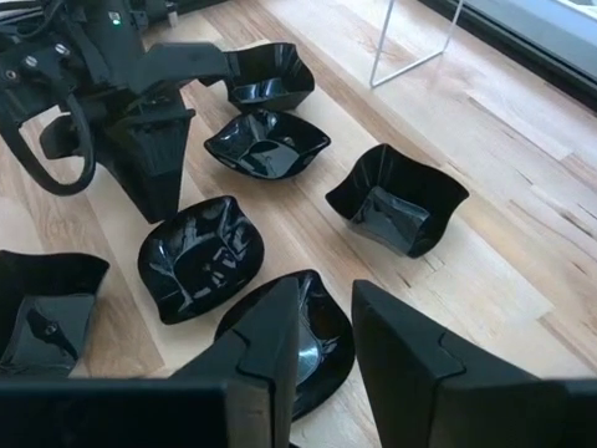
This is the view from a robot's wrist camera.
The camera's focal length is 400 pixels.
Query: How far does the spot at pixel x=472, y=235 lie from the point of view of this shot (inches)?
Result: 13.0in
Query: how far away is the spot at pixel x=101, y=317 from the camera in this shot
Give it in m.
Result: 0.280m
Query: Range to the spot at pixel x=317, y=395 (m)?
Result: 0.242m
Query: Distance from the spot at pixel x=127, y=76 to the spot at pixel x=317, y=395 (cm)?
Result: 22.6cm
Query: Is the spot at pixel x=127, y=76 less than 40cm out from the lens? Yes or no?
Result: yes
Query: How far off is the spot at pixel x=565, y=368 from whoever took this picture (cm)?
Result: 27.4cm
